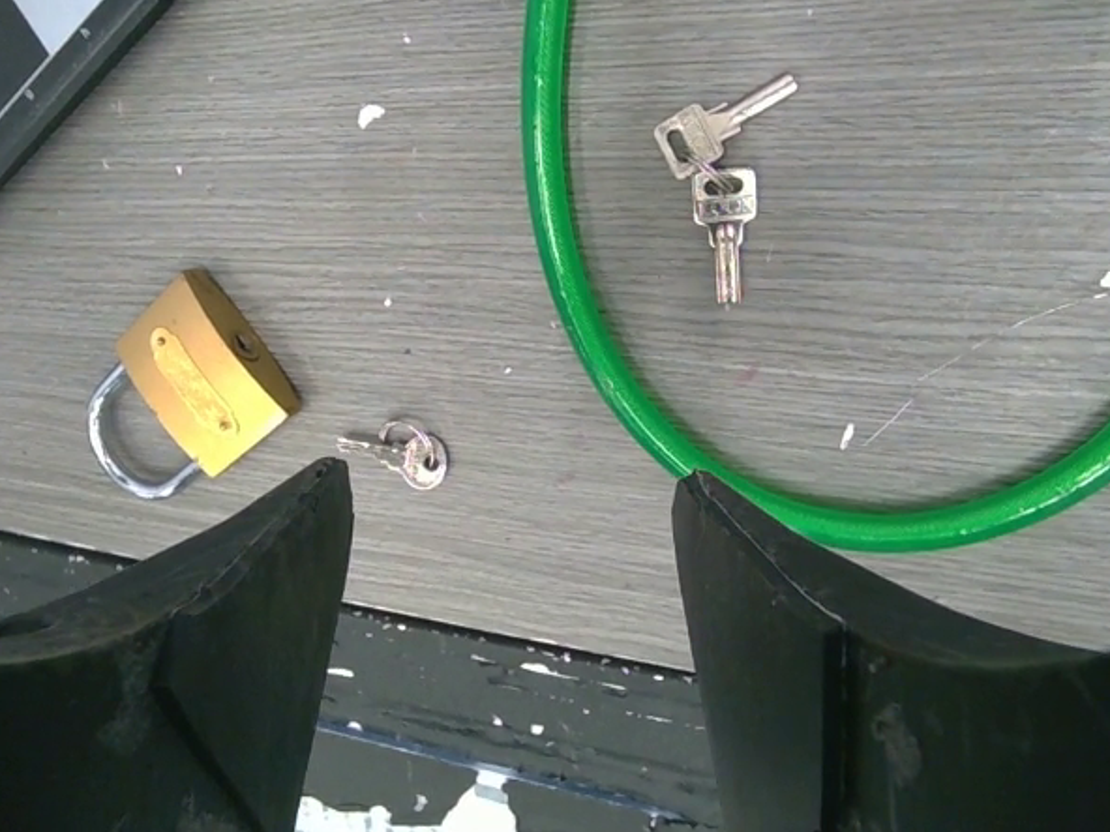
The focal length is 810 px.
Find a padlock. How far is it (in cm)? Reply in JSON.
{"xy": [199, 366], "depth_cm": 30.0}
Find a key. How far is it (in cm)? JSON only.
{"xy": [690, 133], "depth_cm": 23.3}
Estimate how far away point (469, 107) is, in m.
0.26
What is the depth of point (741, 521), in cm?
11.1
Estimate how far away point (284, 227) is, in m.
0.29
